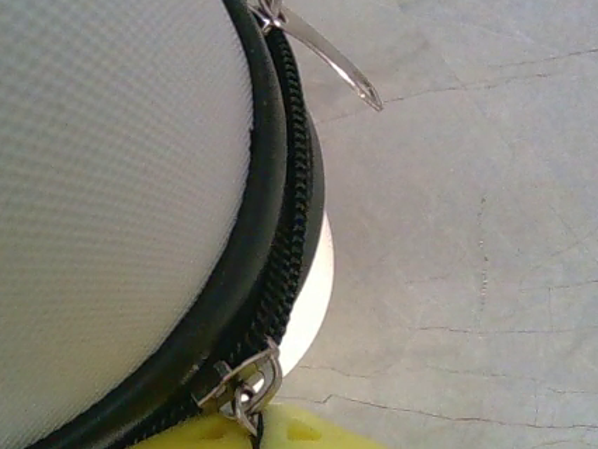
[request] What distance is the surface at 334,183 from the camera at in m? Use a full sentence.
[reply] The depth of the surface at 334,183 is 0.208 m.
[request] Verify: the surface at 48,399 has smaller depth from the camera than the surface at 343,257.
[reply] yep
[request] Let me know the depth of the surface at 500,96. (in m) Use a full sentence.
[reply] The surface at 500,96 has a depth from the camera of 0.206 m.
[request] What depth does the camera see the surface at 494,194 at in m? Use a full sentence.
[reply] The depth at the surface at 494,194 is 0.193 m.
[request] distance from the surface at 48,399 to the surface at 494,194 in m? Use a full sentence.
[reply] The 3D distance between the surface at 48,399 and the surface at 494,194 comes to 0.165 m.
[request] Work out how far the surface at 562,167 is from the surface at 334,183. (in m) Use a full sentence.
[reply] The distance from the surface at 562,167 to the surface at 334,183 is 0.076 m.
